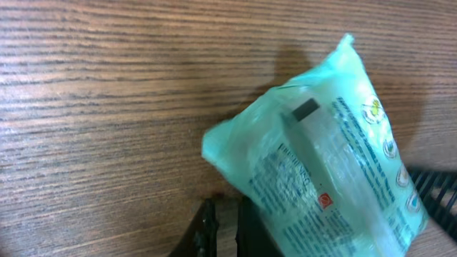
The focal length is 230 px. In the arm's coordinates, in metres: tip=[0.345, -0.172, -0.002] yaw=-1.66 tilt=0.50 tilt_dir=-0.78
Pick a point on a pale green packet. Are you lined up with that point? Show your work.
Pale green packet: at (303, 150)
Where the gripper would land: (218, 201)
Gap right in the image ≈ 0.027 m
Gap up in the image ≈ 0.026 m
Image right, in the arm's axes = (cos(yaw), sin(yaw)) = (cos(-1.66), sin(-1.66)) = (-0.089, -0.996)
Image up, in the arm's axes = (-sin(yaw), cos(yaw)) = (0.996, -0.089)
Move = gap right · image right + gap up · image up = 0.027 · (-0.089, -0.996) + 0.026 · (0.996, -0.089) = (0.023, -0.029) m
Goal = tip + move = (0.345, -0.172) + (0.023, -0.029) = (0.368, -0.201) m
Distance to move = √(0.023² + (-0.029)²) = 0.037 m
Lined up (within 0.02 m)? 0.037 ≥ 0.02, so no
